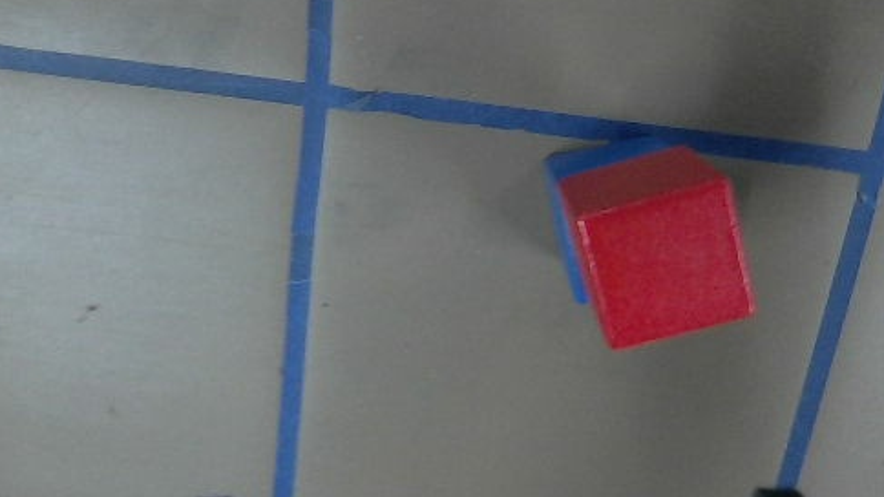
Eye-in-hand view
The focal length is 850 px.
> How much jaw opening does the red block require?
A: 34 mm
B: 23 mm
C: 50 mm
C: 50 mm
